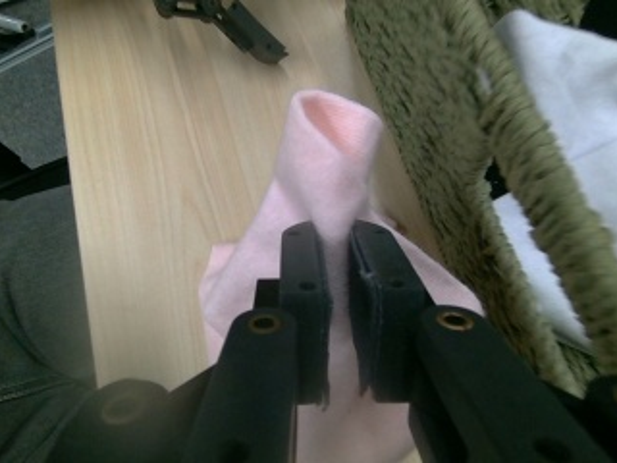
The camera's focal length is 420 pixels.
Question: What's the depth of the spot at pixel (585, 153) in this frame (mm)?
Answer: 176mm

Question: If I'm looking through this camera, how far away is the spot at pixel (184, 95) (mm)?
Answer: 258mm

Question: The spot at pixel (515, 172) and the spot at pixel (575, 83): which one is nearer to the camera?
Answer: the spot at pixel (515, 172)

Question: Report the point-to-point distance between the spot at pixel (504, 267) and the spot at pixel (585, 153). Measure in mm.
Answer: 84mm

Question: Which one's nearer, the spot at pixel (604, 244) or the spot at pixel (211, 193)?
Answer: the spot at pixel (604, 244)

